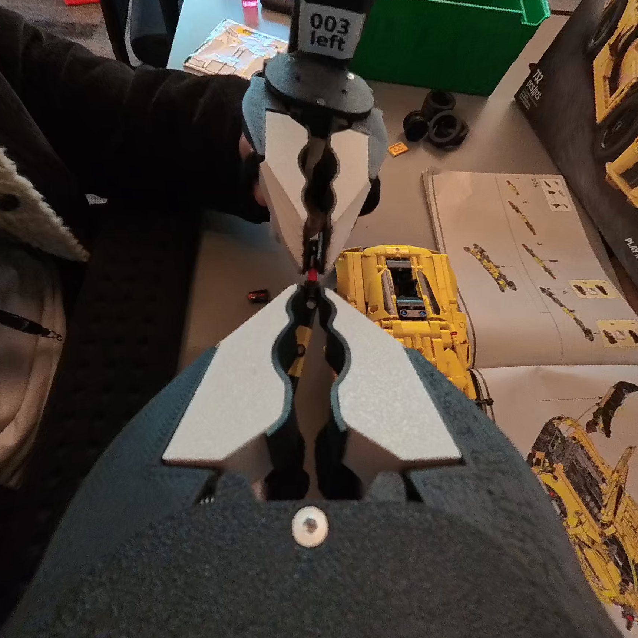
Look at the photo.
(1) From the surface at [445, 125], how far is the surface at [19, 159], in meters? Answer in a sentence.
Solution: As the crow flies, the surface at [445, 125] to the surface at [19, 159] is 0.476 meters.
(2) Report the depth value at the surface at [394, 400]. In meters, please. Answer in a sentence.
Solution: The surface at [394, 400] sits 0.077 meters from the camera.
(3) Tell me: the surface at [19, 159] or the surface at [479, 295], which is nearer the camera? Answer in a sentence.
Solution: Looking at the surface at [19, 159] and the surface at [479, 295], the camera sits closer to the surface at [19, 159].
(4) Taking depth into account, what's the distance between the surface at [127, 2] and the surface at [479, 295], in meters? Answer in a sentence.
Solution: The surface at [127, 2] and the surface at [479, 295] sit about 1.213 meters from each other.
(5) Where along the depth axis is the surface at [131, 28], counting from the camera, in meters? Answer in a sentence.
Solution: The surface at [131, 28] has a depth from the camera of 0.841 meters.
(6) Find which of the surface at [445, 125] and the surface at [127, 2] lies farther from the camera. Answer in a sentence.
Solution: Of the surface at [445, 125] and the surface at [127, 2], the camera is farther from the surface at [127, 2].
(7) Let me know the depth of the surface at [249, 416]. In meters, please. Answer in a sentence.
Solution: The distance from the camera to the surface at [249, 416] is 0.073 meters.
